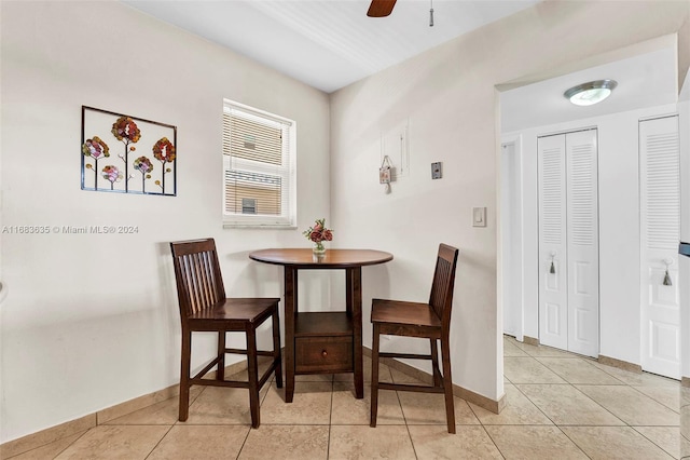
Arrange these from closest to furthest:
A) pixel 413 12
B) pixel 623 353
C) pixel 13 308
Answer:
pixel 13 308, pixel 413 12, pixel 623 353

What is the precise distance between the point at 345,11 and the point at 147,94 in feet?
4.48

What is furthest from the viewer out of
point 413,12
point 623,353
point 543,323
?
point 543,323

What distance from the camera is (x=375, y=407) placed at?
5.50ft

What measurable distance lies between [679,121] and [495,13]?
1120 millimetres

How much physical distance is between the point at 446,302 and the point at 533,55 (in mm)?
1509

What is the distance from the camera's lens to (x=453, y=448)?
5.02 ft

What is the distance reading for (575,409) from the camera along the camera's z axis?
1862 millimetres

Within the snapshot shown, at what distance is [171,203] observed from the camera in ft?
6.47

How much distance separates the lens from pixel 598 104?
2393mm

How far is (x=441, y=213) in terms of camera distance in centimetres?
211

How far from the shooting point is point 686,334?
1.27 meters

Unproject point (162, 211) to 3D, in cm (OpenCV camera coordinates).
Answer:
(-121, -12, 193)

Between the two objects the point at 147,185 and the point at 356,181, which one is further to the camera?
the point at 356,181

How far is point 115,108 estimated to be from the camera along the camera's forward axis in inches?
69.1

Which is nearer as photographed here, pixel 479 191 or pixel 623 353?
pixel 479 191

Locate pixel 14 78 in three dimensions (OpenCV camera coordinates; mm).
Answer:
(-1647, -755, 1454)

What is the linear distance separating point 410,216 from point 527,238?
1574mm

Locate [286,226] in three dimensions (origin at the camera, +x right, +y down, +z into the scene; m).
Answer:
(-0.53, -0.03, 2.64)

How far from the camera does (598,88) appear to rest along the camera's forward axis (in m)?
2.04

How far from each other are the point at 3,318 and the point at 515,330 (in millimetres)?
3956

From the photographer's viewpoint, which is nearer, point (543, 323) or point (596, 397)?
point (596, 397)

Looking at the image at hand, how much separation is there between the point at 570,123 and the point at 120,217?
148 inches
